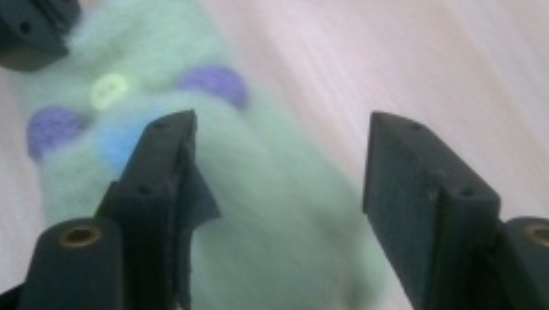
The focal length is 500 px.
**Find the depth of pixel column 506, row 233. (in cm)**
7.3

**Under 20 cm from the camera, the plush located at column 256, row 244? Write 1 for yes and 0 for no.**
1

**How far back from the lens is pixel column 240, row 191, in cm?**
12.8

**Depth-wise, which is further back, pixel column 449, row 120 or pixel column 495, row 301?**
pixel column 449, row 120

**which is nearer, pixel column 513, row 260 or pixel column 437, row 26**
pixel column 513, row 260

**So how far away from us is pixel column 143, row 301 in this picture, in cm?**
7.2

